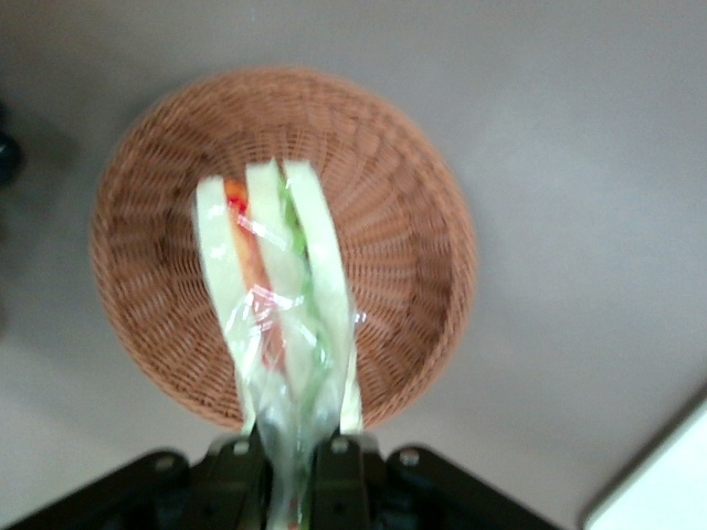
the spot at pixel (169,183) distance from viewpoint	34.1 centimeters.
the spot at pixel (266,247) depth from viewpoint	13.8 centimeters.
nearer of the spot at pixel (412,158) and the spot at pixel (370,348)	The spot at pixel (412,158).
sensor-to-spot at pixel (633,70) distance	31.3 centimeters.
